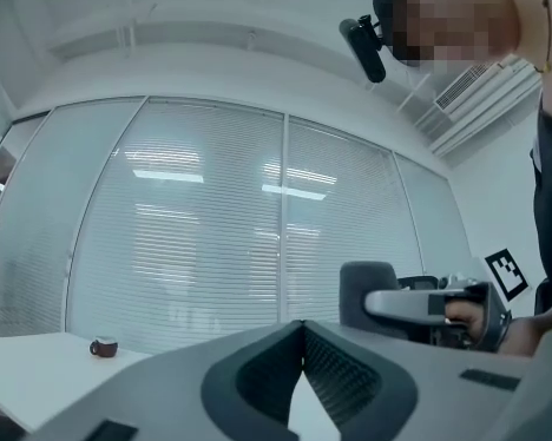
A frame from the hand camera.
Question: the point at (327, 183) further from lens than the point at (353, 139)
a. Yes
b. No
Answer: b. No

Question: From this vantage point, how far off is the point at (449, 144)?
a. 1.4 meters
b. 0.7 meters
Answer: a. 1.4 meters

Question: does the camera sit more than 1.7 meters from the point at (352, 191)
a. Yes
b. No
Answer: b. No

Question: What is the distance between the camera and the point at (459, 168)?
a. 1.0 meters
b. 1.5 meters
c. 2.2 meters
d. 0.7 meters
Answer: b. 1.5 meters

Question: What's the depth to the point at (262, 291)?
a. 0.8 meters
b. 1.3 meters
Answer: a. 0.8 meters

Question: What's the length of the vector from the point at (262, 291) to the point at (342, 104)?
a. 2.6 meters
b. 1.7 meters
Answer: b. 1.7 meters

